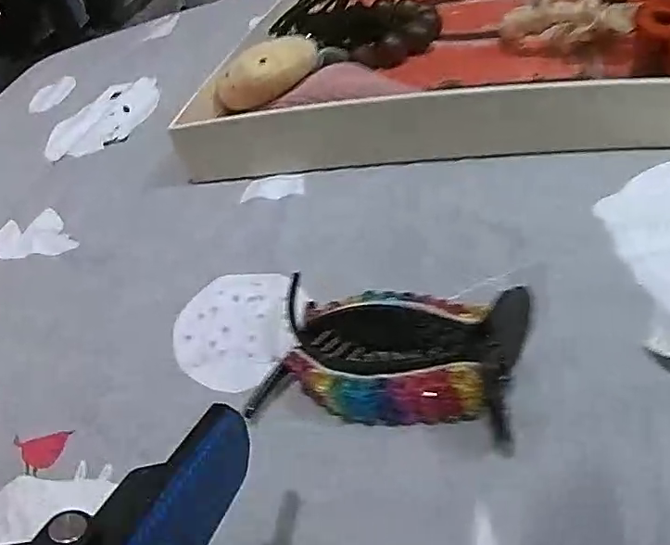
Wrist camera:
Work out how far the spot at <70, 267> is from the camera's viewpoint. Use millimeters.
272 mm

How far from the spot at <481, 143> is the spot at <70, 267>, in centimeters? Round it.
21 cm

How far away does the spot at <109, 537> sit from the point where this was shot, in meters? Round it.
0.07 m

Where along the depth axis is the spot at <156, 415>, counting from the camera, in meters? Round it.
0.19 m

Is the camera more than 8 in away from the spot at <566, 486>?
no

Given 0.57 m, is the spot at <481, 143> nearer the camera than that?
yes

